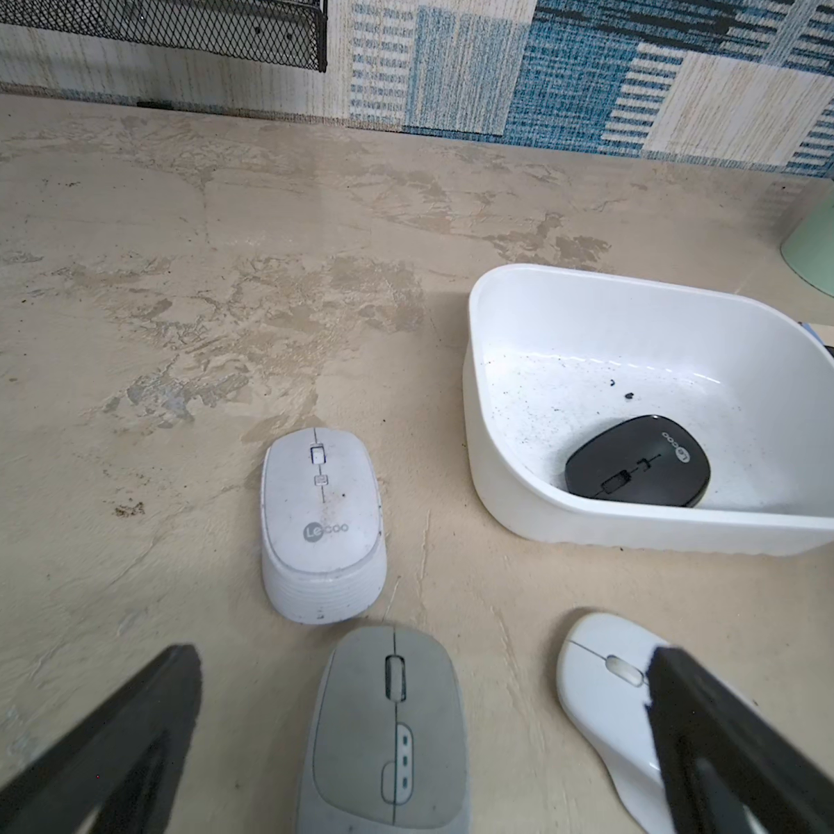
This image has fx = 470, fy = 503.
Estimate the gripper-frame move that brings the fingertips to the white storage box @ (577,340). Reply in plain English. The hand-frame displacement from the fingertips to the white storage box @ (577,340) is 4.1 in right, 0.9 in down and 10.0 in forward.
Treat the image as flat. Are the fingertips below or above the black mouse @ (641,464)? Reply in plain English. In the image, the fingertips are below the black mouse @ (641,464).
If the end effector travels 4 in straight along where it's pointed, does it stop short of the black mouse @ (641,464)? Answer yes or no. yes
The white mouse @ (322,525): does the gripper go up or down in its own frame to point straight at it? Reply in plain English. For pointing at the white mouse @ (322,525), the required vertical shift in the end effector's frame is down.
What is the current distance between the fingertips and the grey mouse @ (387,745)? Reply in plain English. Distance from the fingertips to the grey mouse @ (387,745): 3.7 in.
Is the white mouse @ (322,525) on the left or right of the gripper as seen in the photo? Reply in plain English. In the photo, the white mouse @ (322,525) is found to the left of the gripper.
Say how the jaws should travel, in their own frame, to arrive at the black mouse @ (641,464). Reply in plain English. In gripper coordinates, the offset from the fingertips to the black mouse @ (641,464) is 4.6 in right, 2.2 in down and 6.1 in forward.
